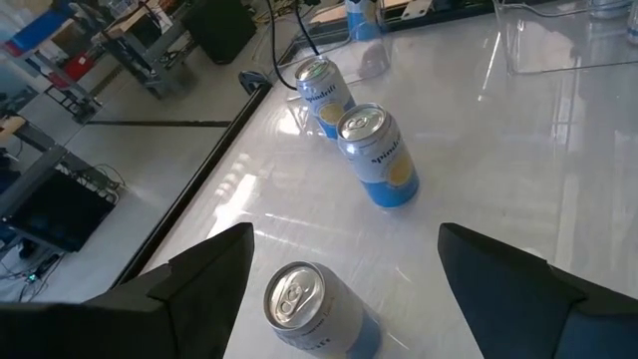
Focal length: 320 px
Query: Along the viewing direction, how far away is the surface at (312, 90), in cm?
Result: 45.1
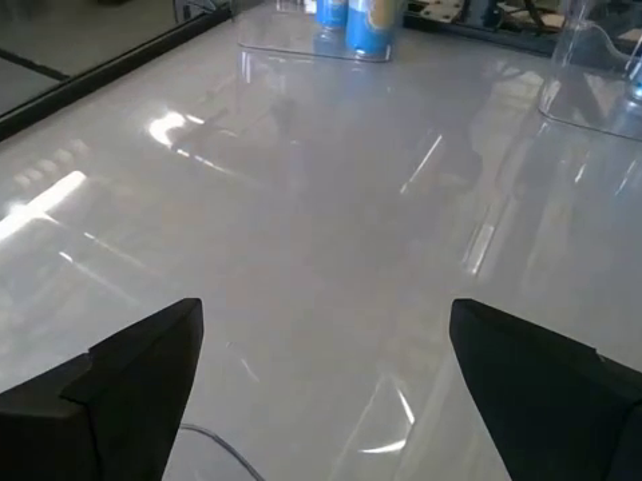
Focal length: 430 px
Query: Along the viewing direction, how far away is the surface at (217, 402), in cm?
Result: 27.1
